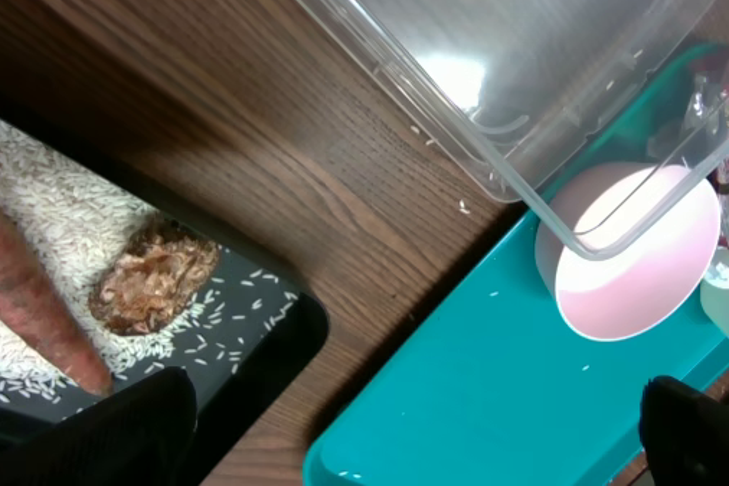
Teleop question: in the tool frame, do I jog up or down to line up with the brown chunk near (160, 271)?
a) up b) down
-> b
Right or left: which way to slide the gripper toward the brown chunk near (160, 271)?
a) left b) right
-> a
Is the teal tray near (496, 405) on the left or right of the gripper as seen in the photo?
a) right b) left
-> a
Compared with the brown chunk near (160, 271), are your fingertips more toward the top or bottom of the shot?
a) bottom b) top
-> a
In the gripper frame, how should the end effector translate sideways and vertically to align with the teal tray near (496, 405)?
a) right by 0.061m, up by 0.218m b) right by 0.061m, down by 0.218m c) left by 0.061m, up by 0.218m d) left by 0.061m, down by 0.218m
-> b
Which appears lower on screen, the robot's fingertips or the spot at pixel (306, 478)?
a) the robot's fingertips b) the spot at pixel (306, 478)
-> b
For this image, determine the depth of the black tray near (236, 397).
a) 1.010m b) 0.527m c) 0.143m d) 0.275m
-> d
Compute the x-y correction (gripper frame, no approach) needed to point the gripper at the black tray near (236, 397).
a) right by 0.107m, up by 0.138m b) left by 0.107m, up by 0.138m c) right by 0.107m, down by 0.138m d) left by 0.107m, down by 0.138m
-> d
